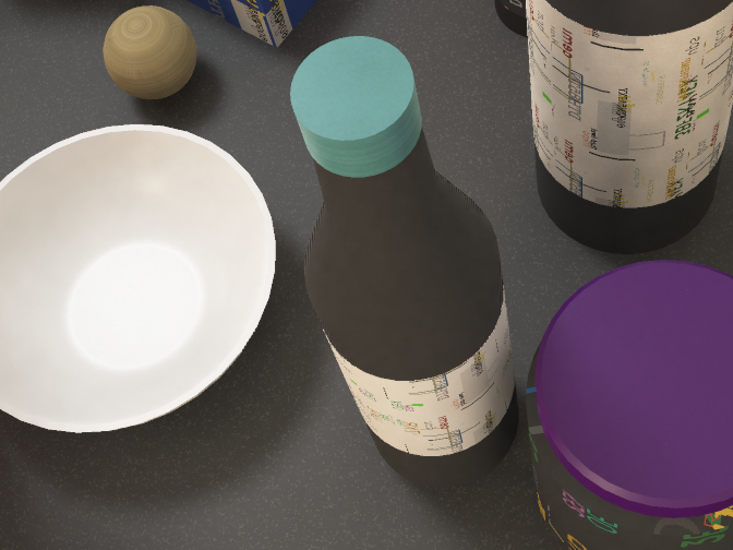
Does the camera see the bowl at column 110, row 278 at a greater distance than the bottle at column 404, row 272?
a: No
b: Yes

b

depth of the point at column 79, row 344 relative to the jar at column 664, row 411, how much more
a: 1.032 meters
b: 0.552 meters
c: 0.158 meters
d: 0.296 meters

c

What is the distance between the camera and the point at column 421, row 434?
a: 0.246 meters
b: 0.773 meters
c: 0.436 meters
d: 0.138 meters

c

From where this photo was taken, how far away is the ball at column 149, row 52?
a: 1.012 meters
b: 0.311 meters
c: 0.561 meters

c

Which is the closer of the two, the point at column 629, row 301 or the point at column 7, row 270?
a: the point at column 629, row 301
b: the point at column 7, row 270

a

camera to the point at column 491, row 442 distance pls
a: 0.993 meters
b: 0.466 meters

b

